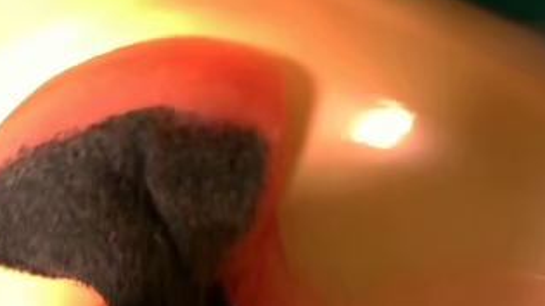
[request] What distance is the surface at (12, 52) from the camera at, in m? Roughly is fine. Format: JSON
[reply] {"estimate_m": 0.10}
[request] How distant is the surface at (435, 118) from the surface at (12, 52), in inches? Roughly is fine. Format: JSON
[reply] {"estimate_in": 3}
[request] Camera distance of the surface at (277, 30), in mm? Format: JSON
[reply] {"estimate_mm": 91}
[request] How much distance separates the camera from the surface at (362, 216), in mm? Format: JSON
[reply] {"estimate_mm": 96}
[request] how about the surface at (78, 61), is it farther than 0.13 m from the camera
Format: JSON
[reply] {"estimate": false}
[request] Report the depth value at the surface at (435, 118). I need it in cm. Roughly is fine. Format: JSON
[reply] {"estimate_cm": 9}
